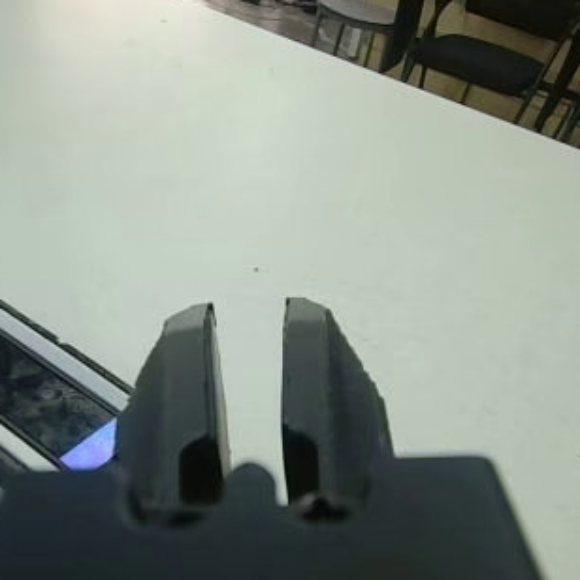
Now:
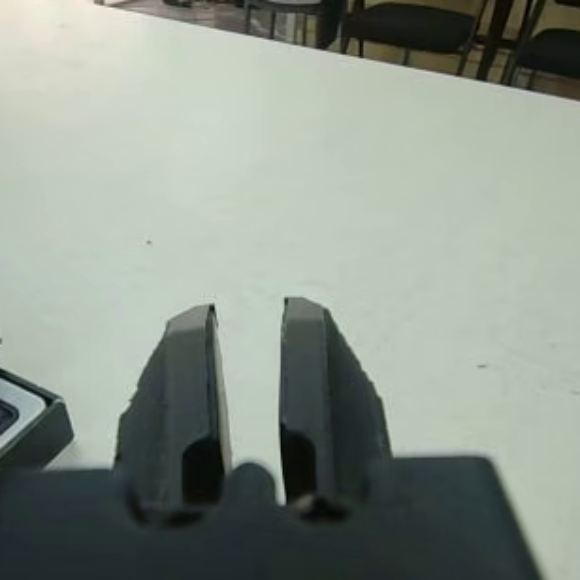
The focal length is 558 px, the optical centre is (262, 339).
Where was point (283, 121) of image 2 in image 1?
[381, 162]
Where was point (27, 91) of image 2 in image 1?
[131, 89]
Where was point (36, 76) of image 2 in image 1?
[139, 73]
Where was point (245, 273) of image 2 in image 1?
[350, 325]
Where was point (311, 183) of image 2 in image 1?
[411, 235]
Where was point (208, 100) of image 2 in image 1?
[307, 127]
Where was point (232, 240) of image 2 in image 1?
[336, 285]
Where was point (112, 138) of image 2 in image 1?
[215, 154]
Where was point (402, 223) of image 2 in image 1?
[501, 293]
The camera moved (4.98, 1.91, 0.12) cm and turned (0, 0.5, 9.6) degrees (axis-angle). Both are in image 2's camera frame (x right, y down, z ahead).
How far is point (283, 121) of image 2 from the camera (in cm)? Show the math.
Match in image 1: (381, 162)
Lens distortion: small
With the camera's turn undone = (381, 162) rotated by (0, -0.5, -9.6) degrees = (345, 145)
Shift in x = 345 - 283 = 62 px
Pixels from centre = 345 - 262 = 83 px
Depth = (focal length * move right - pixels from centre * move ahead) / shift = (558 * 4.98 - 83 * 0.12) / 62 = (2778.84 - 9.96) / 62 = 2768.88 / 62 = 44.7 cm
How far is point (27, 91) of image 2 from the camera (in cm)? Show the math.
Match in image 1: (131, 89)
Lens distortion: small
With the camera's turn undone = (131, 89) rotated by (0, -0.5, -9.6) degrees = (86, 114)
Shift in x = 86 - 27 = 59 px
Pixels from centre = 86 - 262 = -176 px
Depth = (focal length * move right - pixels from centre * move ahead) / shift = (558 * 4.98 - (-176) * 0.12) / 59 = (2778.84 - (-21.12)) / 59 = 2799.96 / 59 = 47.5 cm
